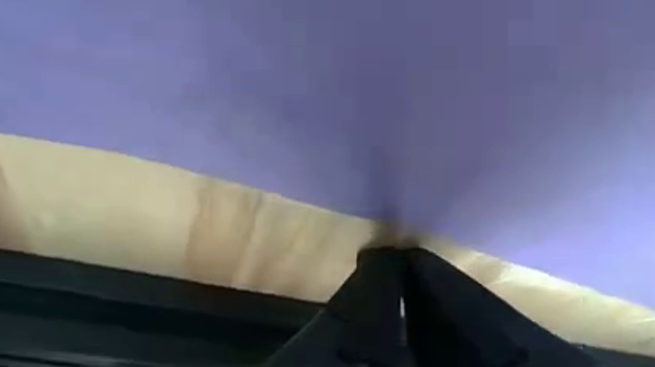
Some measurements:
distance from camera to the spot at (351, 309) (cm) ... 7.3
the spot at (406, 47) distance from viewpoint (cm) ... 7.5
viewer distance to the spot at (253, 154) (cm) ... 9.0
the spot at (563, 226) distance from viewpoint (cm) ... 10.3
